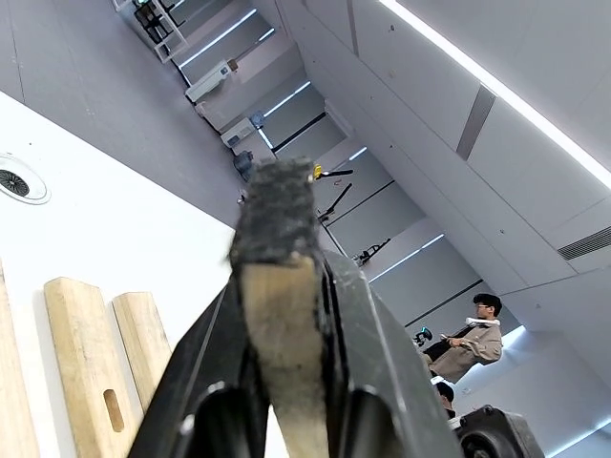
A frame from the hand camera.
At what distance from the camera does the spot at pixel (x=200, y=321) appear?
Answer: About 6.8 cm from the camera.
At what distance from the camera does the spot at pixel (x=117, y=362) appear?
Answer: About 22.9 cm from the camera.
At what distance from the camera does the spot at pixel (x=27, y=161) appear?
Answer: About 28.9 cm from the camera.
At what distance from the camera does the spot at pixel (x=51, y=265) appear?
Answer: About 24.7 cm from the camera.
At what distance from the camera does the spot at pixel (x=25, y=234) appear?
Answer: About 24.3 cm from the camera.
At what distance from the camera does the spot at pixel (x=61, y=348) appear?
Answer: About 20.6 cm from the camera.
